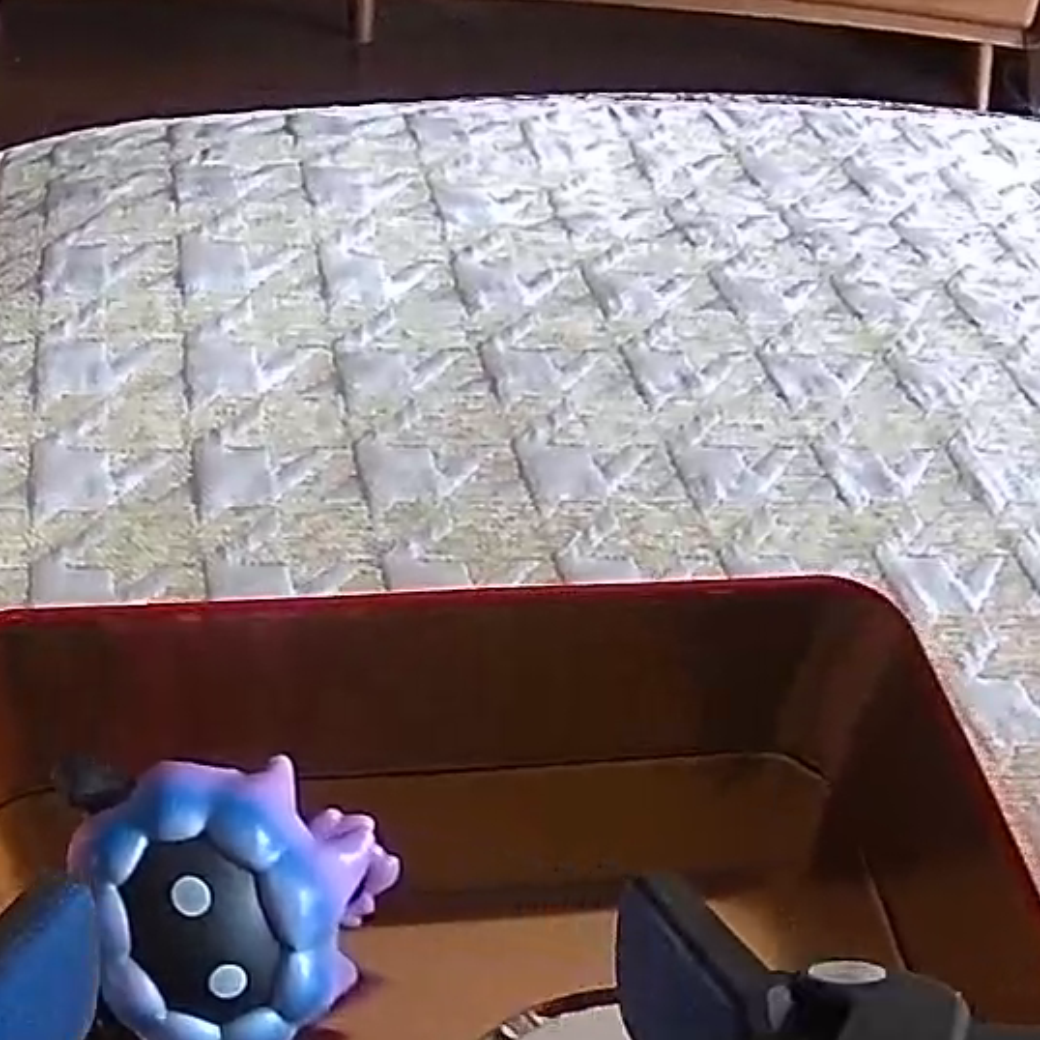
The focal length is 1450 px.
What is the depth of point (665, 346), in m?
0.430
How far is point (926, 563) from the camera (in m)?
0.364
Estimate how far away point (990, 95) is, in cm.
165.7
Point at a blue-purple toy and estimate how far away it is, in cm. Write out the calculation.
Pixel: (219, 895)
Edges: (122, 799), (331, 1009)
Apparent size = √((331 - 122)² + (1009 - 799)²) = 296 px
Real size ≈ 4.8 cm
Distance = focal length × real size / apparent size = 1450 × 4.8 / 296 = 23.5 cm
